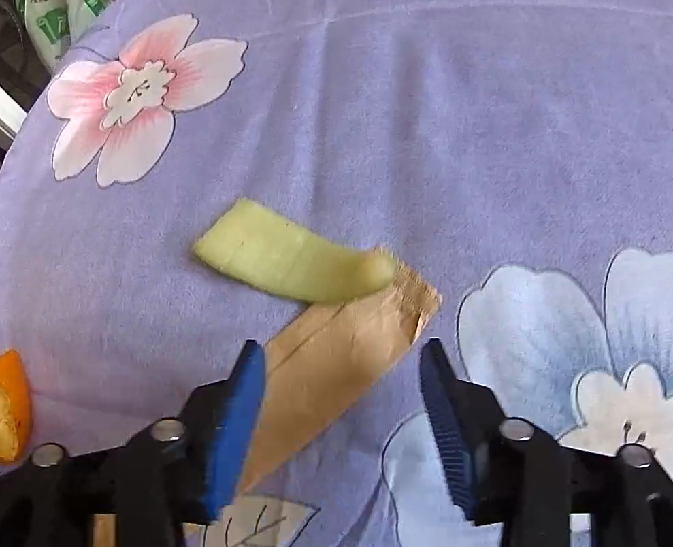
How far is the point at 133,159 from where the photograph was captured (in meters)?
0.219

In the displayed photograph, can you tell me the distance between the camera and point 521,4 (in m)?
0.199

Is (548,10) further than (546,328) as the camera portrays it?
Yes

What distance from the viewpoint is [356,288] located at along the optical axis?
142 millimetres

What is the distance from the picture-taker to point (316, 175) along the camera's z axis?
18.2 centimetres

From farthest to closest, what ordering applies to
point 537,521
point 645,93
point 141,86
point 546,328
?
point 141,86
point 645,93
point 546,328
point 537,521

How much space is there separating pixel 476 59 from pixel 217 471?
211 mm

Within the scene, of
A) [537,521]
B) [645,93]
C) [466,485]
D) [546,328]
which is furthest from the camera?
[645,93]

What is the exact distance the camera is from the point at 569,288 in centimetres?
13.8

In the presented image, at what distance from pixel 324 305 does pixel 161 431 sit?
0.088 m

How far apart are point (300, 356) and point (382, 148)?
96 millimetres

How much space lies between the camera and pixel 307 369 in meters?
0.150

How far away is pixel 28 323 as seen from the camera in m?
0.196

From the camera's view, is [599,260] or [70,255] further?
[70,255]

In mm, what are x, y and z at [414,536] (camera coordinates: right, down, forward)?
(26, 90, 120)

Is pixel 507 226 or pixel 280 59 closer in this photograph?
pixel 507 226

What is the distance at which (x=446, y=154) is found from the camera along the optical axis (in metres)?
0.171

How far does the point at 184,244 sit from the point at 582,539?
0.205m

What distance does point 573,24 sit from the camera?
0.606ft

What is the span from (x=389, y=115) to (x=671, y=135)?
14.5 centimetres

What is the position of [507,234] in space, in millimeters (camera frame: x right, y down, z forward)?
(66, -15, 152)

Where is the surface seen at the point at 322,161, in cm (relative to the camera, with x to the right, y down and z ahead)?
(-0.7, -5.0, 18.4)

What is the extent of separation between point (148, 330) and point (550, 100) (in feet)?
0.711
